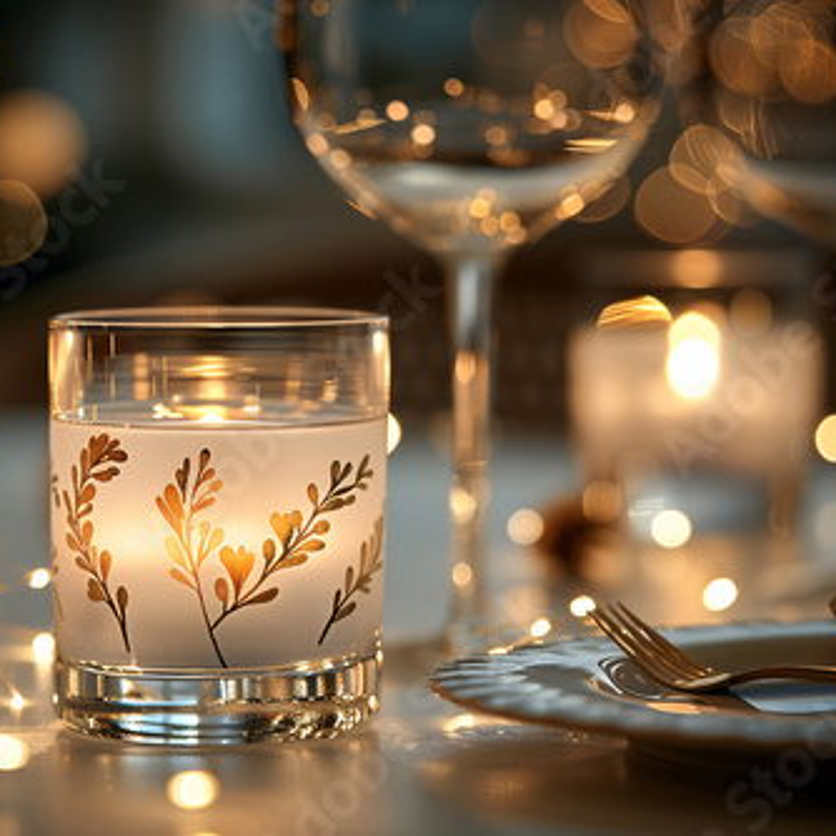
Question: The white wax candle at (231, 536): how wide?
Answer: 75 millimetres

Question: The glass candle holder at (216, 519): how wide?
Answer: 76 millimetres

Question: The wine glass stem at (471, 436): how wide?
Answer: 8 millimetres

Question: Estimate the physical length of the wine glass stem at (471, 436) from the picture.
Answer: 107 millimetres

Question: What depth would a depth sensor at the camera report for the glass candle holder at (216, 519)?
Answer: 595 millimetres

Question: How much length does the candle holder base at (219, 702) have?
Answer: 72 millimetres

